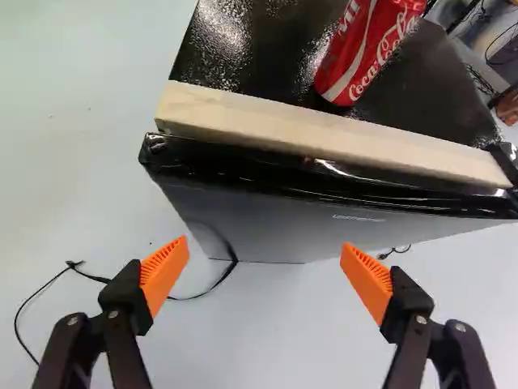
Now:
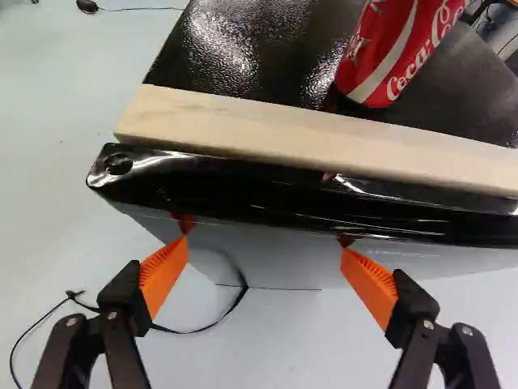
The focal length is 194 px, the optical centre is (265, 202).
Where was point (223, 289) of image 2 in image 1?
[216, 263]
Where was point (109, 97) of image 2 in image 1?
[100, 71]
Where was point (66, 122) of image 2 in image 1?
[56, 96]
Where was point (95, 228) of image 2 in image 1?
[91, 203]
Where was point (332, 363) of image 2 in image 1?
[311, 326]
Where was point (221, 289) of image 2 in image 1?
[214, 263]
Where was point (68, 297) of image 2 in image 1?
[69, 267]
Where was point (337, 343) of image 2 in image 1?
[316, 310]
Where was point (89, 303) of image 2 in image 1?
[89, 272]
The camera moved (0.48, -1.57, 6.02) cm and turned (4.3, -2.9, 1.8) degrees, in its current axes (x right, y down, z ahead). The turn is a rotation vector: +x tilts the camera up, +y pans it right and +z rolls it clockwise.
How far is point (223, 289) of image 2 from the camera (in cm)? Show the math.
Same point in image 1: (216, 263)
Lens distortion: small
Without the rotation = (216, 263) rotated by (-4.3, 2.9, -1.8) degrees = (227, 280)
Disparity in y = 280 − 289 = -9 px, too small to triangulate
Estimated depth ≈ 76.7 cm
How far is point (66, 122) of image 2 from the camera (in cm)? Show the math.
Same point in image 1: (56, 96)
Lens distortion: too large to triangulate
Estimated depth ≈ 100.1 cm
